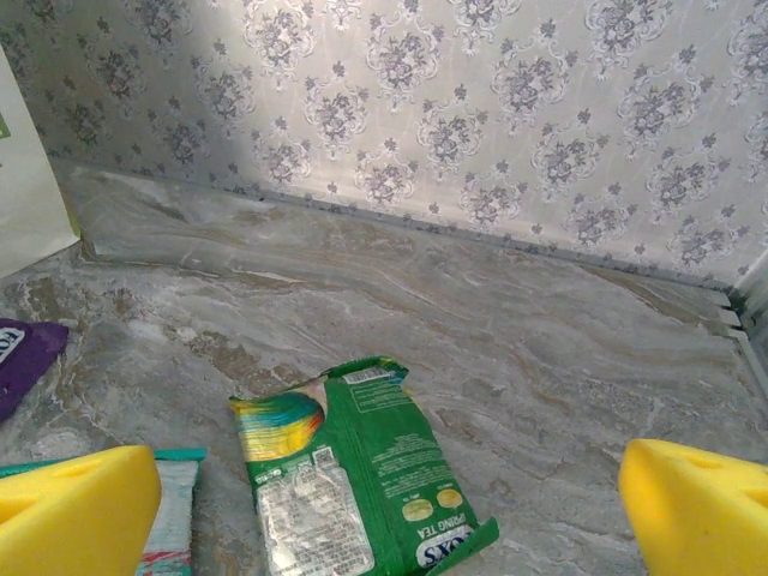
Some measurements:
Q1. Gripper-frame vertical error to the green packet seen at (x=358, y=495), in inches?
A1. down 6.1 inches

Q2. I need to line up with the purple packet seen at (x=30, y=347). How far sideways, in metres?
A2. left 0.259 metres

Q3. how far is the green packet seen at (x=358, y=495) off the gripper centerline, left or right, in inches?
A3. left 0.7 inches

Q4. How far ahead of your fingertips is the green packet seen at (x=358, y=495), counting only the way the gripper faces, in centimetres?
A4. 12.8 centimetres

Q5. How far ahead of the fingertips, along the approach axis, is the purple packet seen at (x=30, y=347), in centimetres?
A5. 21.9 centimetres

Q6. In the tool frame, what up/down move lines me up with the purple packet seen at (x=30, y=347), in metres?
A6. down 0.111 metres

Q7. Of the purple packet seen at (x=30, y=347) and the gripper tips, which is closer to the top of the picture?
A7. the purple packet seen at (x=30, y=347)

